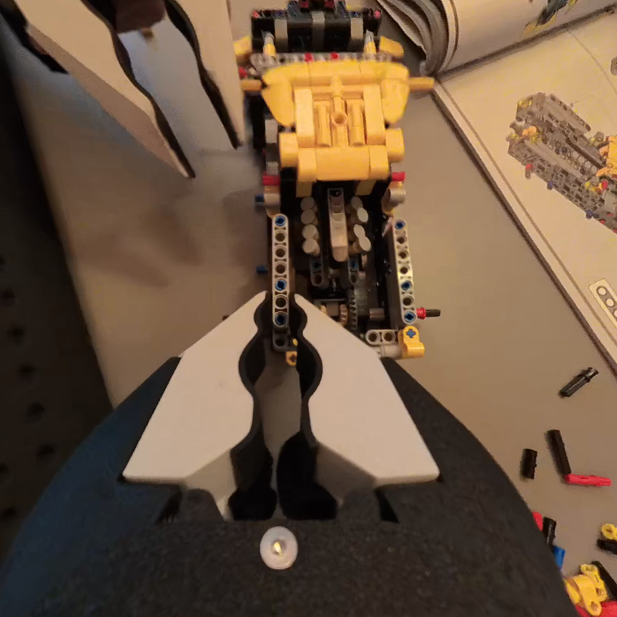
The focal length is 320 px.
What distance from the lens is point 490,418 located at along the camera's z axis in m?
0.191

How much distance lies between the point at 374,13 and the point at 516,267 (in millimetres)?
189

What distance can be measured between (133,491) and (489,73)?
0.321 meters

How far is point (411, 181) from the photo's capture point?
22.5cm

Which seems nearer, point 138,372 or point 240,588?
point 240,588

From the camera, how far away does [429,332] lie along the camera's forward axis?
0.201 metres

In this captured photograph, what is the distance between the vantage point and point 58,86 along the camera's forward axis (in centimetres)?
21.7

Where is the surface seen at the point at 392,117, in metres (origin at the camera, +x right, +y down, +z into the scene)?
(0.037, -0.086, 0.156)

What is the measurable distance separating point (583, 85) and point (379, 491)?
32.5cm

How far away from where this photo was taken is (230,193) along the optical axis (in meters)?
0.211

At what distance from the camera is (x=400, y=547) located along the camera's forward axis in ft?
0.158

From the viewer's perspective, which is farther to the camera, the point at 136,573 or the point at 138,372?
the point at 138,372

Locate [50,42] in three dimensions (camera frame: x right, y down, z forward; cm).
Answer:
(-8.8, -8.9, 10.7)

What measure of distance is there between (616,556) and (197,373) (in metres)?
0.250

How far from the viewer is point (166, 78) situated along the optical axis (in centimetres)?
22.7

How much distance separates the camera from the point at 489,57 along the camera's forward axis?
9.93 inches

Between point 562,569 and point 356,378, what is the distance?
19.5cm

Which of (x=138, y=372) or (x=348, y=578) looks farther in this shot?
(x=138, y=372)

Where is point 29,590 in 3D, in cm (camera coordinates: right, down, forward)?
(-4.3, 4.3, 4.2)

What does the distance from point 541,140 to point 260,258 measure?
0.210 meters

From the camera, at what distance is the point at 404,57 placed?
0.252 meters
